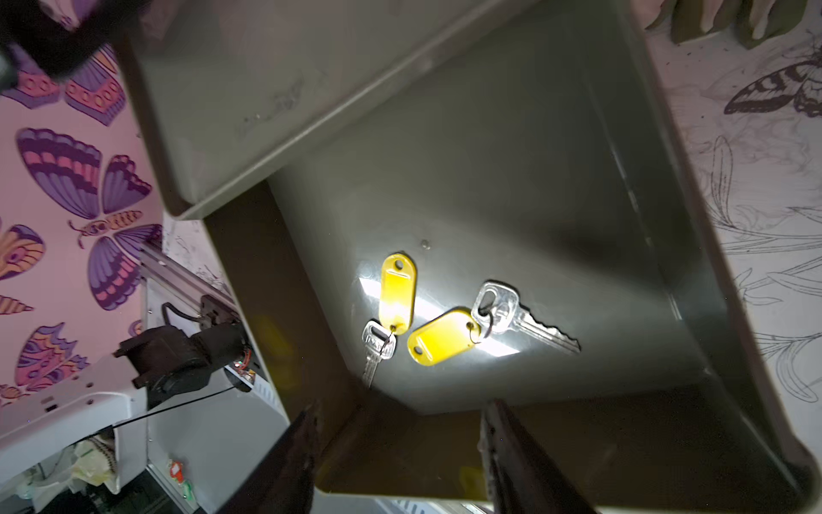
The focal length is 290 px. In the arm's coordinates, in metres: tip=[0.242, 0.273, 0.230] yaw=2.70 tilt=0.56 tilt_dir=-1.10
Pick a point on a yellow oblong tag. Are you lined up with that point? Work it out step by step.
Yellow oblong tag: at (443, 338)
Where the gripper would land: (466, 331)
Offset right in the image ≈ -0.014 m
Offset up in the image ≈ -0.006 m
Image right, in the arm's axes = (cos(yaw), sin(yaw)) = (cos(2.70), sin(2.70)) = (-0.904, 0.427)
Image up, in the arm's axes = (-sin(yaw), cos(yaw)) = (-0.427, -0.904)
Move = offset right × image right + offset up × image up = -0.014 × (-0.904, 0.427) + (-0.006) × (-0.427, -0.904) = (0.015, -0.001) m
New position = tip + move = (0.242, 0.273) + (0.015, -0.001) = (0.257, 0.272) m
Distance to move = √(0.015² + (-0.001)²) = 0.015 m
Lined up (within 0.02 m)? 0.015 < 0.02, so yes
